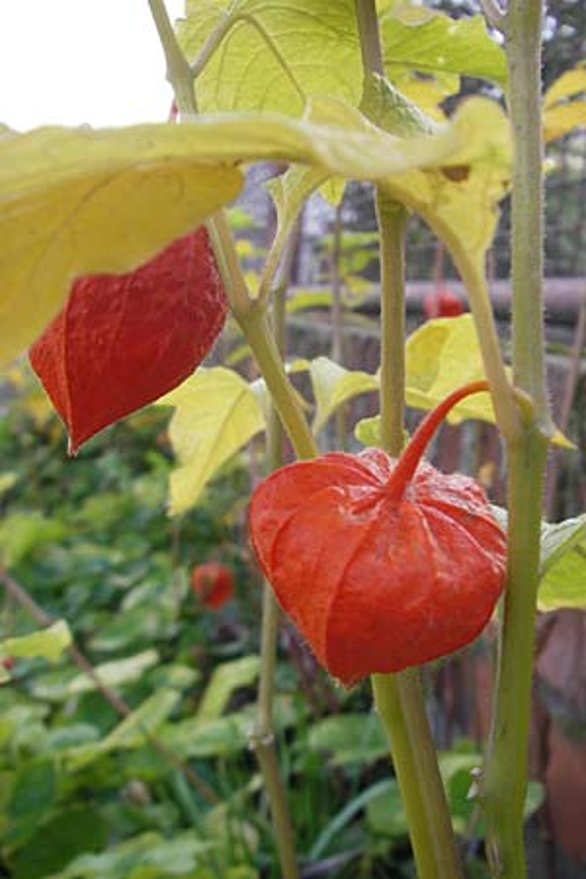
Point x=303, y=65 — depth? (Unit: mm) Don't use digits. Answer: three hundred eighty-eight millimetres
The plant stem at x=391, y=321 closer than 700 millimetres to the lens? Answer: yes
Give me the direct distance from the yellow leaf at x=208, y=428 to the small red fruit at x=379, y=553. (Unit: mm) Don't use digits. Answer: two hundred eight millimetres
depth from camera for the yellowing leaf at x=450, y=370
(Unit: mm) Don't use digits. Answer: four hundred thirty-nine millimetres
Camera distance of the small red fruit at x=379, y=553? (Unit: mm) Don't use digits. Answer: three hundred millimetres
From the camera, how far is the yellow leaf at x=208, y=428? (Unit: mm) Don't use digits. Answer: five hundred three millimetres
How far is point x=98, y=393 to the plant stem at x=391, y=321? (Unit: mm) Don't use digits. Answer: fifty-eight millimetres
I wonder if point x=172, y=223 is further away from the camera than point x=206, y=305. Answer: no
